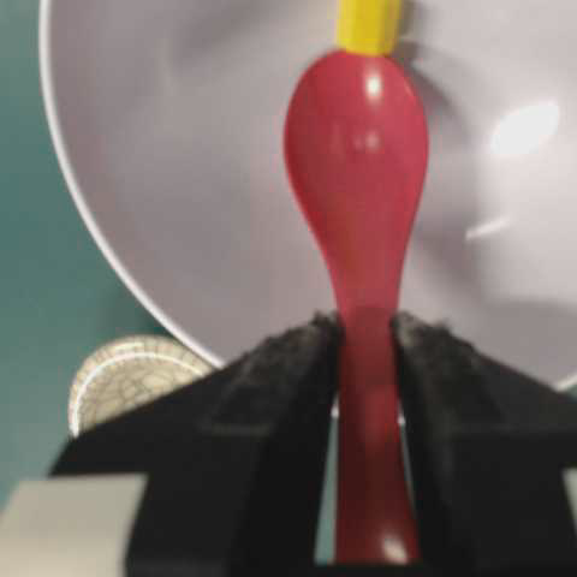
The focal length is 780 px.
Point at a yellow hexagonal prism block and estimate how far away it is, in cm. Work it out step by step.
Position in the image: (368, 24)
Opposite edges: (337, 28), (399, 28)
Apparent size = 399 − 337 = 62 px
Real size ≈ 1.6 cm
Depth = focal length × real size / apparent size = 780 × 1.6 / 62 = 20.1 cm
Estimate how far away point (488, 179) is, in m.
0.22
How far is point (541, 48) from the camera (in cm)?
20.8
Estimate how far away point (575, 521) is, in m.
0.07
